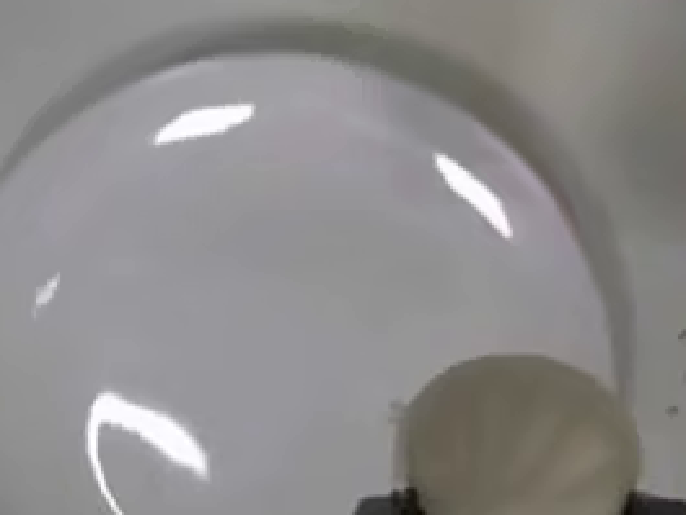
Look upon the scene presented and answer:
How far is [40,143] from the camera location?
433mm

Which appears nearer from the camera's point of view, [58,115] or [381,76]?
[381,76]

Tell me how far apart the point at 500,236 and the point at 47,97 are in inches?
8.87

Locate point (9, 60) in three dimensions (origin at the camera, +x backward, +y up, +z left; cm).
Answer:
(-43.5, 9.2, 15.4)

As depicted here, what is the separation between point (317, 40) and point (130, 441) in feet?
0.703

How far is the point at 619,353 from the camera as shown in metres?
0.420

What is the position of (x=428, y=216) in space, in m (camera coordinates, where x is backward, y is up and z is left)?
(-0.413, 0.020, -0.043)

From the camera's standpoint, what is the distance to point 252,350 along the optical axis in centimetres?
42.4

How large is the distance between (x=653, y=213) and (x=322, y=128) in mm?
171

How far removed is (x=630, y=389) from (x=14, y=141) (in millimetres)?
325

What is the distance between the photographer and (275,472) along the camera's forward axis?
424 mm

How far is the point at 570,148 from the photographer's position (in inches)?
16.54

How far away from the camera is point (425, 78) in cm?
42.4

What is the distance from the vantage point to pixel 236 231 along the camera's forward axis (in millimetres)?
421

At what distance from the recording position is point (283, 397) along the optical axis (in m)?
0.424

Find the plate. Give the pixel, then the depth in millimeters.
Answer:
(161,322), 424 millimeters
